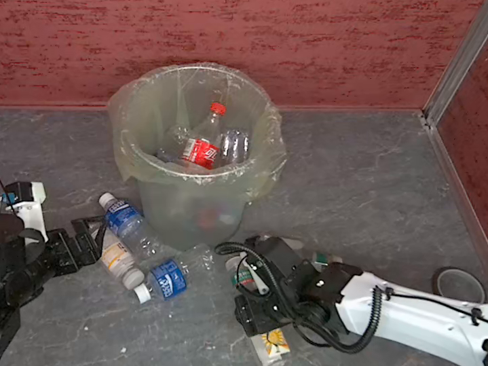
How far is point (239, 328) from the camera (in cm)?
89.3
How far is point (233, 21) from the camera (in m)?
1.055
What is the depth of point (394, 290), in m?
0.571
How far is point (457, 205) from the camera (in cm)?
108.4
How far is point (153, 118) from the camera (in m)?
0.945
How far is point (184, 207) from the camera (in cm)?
93.1
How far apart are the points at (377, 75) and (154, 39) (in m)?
0.541
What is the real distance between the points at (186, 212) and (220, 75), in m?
0.266
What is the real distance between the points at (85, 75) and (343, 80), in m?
0.626
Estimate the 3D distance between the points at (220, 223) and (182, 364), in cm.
26.5
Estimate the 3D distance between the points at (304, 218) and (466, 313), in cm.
54.7
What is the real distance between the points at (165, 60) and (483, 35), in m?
0.698
